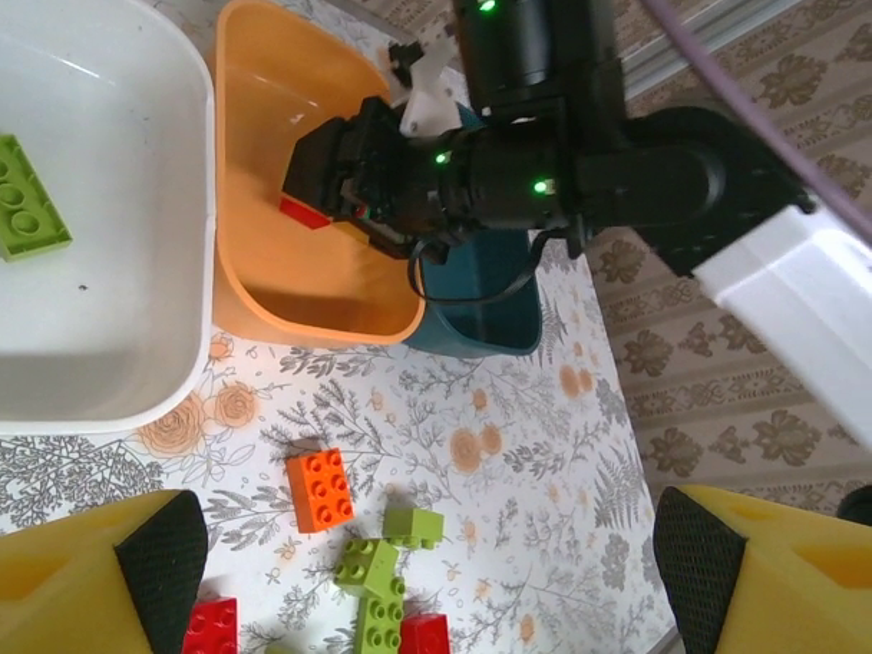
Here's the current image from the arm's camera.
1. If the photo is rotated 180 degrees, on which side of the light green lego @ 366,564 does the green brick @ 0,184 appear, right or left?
right
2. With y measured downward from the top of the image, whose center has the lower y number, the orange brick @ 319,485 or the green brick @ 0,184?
the green brick
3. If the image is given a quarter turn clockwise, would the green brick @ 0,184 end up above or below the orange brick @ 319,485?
above
